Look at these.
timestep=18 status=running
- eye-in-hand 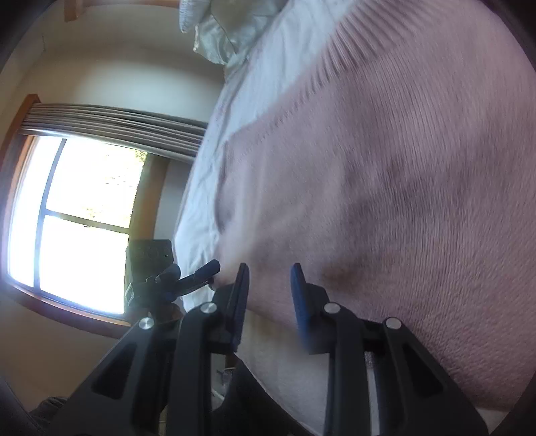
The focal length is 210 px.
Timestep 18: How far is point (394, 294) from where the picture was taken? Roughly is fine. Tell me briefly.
I'd say 9 cm.

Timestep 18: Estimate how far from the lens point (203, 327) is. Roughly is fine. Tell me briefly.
Somewhere near 7 cm.

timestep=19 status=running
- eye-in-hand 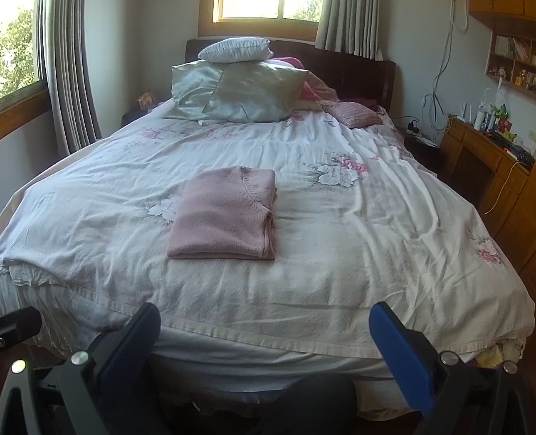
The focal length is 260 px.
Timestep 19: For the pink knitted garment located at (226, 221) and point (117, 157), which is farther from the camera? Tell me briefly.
Point (117, 157), I'd say.

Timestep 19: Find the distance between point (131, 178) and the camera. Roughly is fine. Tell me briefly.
I'd estimate 72 cm.

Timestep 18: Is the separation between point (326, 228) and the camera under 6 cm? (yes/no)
No.

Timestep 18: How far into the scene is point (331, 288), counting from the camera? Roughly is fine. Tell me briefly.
The camera is 13 cm from point (331, 288).

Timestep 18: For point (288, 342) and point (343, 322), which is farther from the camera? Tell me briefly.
That would be point (288, 342).

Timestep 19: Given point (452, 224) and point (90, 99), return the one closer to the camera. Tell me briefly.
Point (452, 224), I think.

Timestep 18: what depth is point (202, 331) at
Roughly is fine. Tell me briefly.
That's 7 cm.

